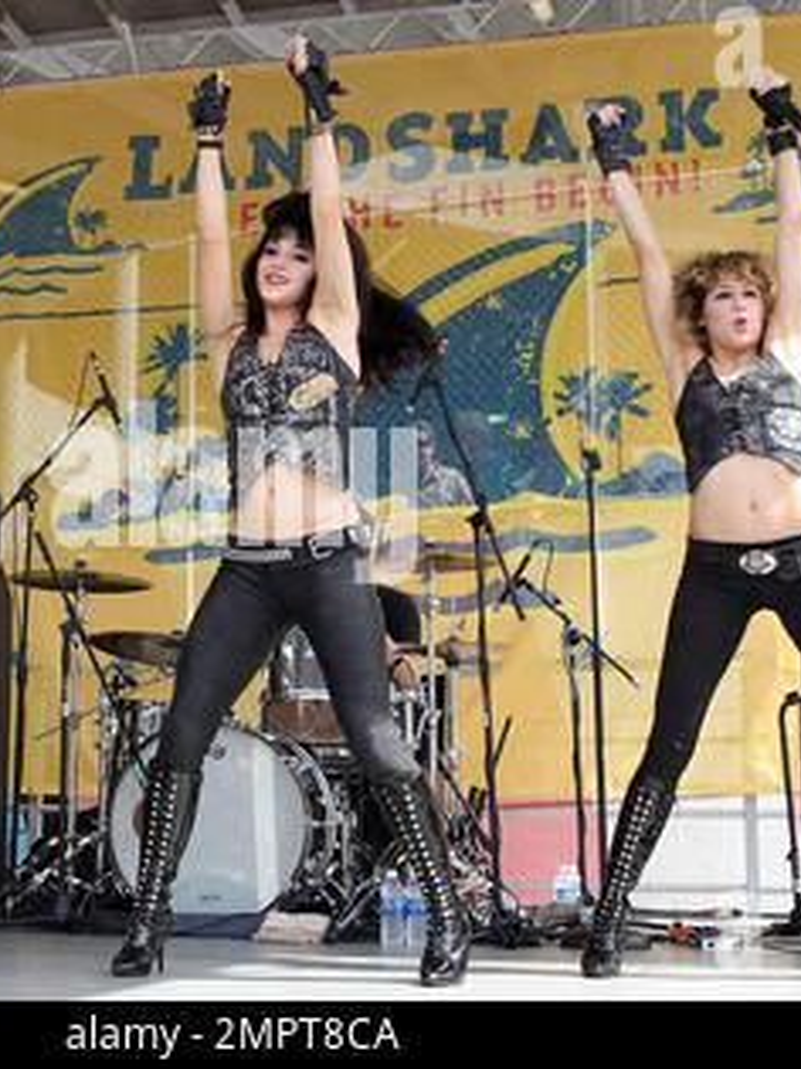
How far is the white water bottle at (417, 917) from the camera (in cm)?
641.4
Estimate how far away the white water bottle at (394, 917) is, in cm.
637.1
